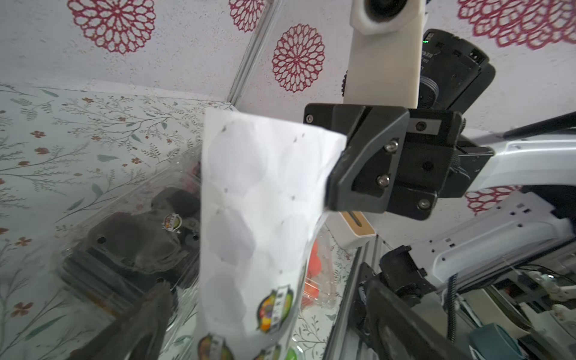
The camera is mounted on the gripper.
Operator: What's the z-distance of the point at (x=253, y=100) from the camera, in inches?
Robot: 34.5 inches, roughly.
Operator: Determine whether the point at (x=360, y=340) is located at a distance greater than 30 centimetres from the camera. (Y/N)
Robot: Y.
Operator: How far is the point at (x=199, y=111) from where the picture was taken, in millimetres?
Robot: Roughly 651 millimetres.
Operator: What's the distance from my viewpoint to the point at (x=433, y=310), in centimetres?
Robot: That's 49.1 centimetres.
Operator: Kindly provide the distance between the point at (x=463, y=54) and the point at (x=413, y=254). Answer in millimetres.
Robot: 350 millimetres
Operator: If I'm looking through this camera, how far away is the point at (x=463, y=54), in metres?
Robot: Somewhere near 0.168 metres.
